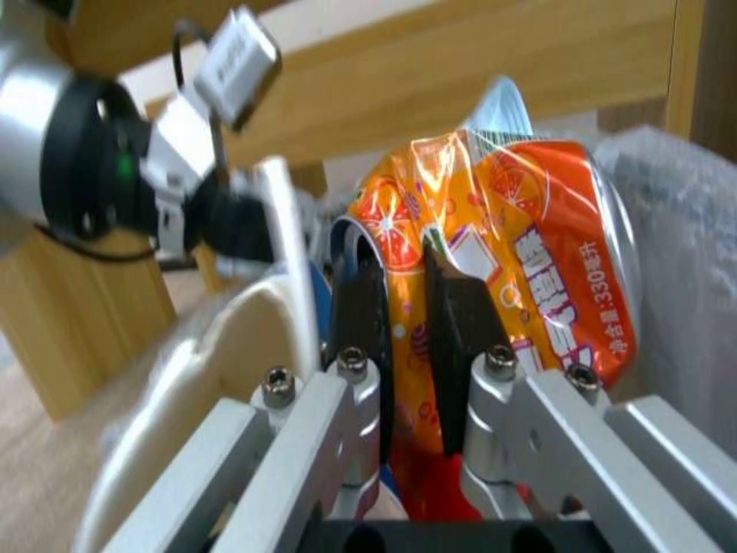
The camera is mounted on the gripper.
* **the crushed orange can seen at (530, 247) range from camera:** 13.9 cm
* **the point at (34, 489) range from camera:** 77.8 cm
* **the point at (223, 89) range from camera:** 18.5 cm
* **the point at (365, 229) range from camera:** 13.9 cm
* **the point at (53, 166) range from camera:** 16.9 cm
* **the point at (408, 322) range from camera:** 13.1 cm
